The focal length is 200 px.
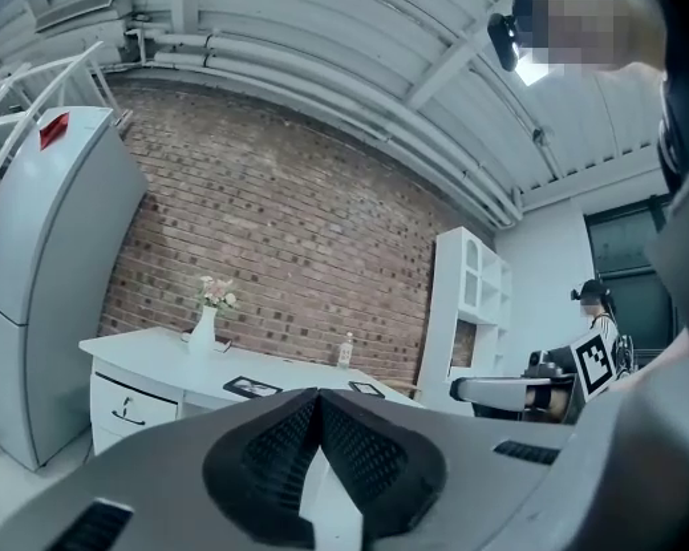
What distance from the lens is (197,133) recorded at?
1.00 meters

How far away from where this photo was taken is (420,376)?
4.631 ft

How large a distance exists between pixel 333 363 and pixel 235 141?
1.65 meters

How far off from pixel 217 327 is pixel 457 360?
1972mm

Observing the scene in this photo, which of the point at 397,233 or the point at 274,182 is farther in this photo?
the point at 397,233

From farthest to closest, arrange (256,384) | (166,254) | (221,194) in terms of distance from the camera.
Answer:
1. (221,194)
2. (166,254)
3. (256,384)

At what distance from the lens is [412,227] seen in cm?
168.8

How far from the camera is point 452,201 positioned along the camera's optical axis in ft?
6.78

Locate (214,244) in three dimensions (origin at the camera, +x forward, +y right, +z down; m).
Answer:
(0.998, -0.734, -0.180)

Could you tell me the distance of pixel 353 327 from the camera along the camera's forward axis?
131.2cm

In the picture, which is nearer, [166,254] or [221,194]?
[166,254]

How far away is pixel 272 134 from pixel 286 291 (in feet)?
3.79

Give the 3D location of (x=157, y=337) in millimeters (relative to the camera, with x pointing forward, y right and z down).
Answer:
(636, -808, 270)

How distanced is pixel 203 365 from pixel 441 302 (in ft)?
5.09

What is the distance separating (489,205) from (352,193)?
5.393ft

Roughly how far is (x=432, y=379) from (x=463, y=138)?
2.26 m

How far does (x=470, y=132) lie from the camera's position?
1.61 meters

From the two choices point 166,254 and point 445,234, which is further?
point 445,234

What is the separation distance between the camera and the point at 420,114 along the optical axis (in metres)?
1.59

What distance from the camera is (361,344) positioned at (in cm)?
132.1

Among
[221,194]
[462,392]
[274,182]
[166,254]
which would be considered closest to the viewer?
[462,392]

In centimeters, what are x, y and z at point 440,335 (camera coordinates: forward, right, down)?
(139.7, 71.4, 43.7)

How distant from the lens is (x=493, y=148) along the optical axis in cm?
169.0
